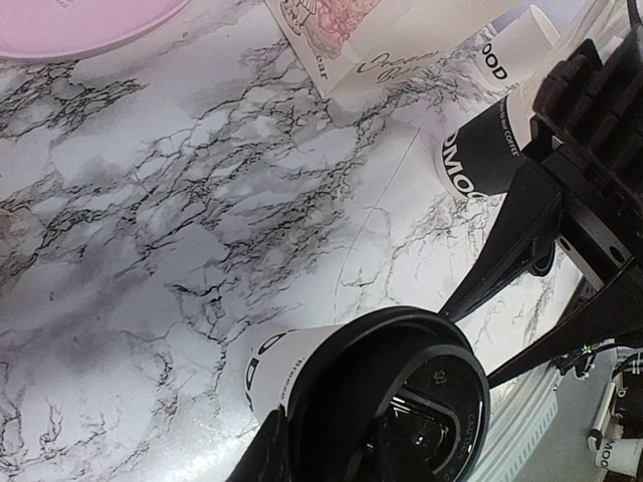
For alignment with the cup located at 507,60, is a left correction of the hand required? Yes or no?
no
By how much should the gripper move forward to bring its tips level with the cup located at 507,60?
35.0 centimeters
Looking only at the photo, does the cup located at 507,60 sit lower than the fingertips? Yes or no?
no
